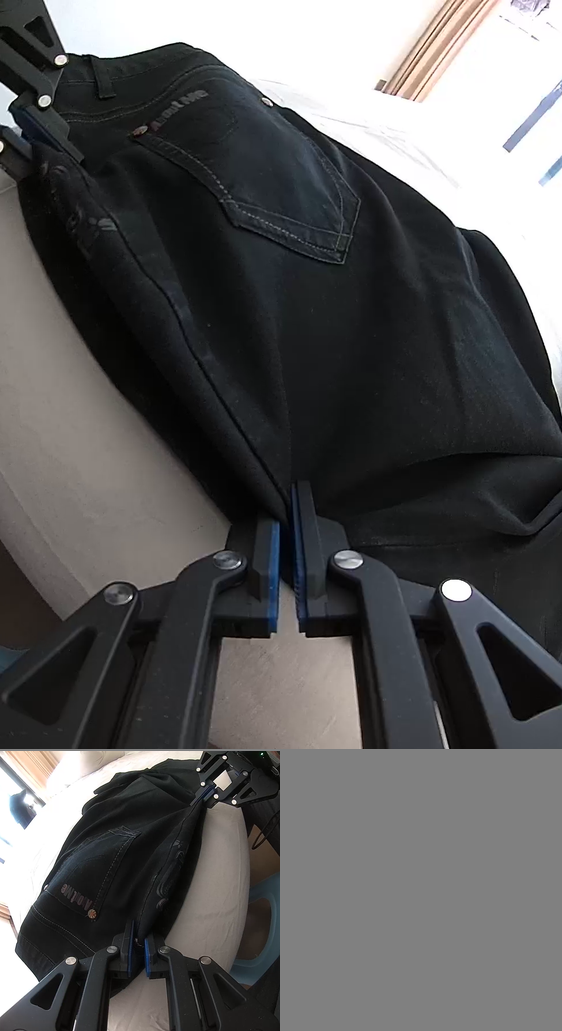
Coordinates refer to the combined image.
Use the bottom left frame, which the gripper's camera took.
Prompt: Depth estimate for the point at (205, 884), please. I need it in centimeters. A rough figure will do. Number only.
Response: 11

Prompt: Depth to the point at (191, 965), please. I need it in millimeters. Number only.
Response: 65

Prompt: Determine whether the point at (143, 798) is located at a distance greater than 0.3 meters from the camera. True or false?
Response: False

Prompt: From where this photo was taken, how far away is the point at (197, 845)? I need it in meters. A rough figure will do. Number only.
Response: 0.13

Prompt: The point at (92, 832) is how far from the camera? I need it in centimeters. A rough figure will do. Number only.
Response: 16

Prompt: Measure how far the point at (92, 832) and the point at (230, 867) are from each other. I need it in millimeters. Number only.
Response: 170

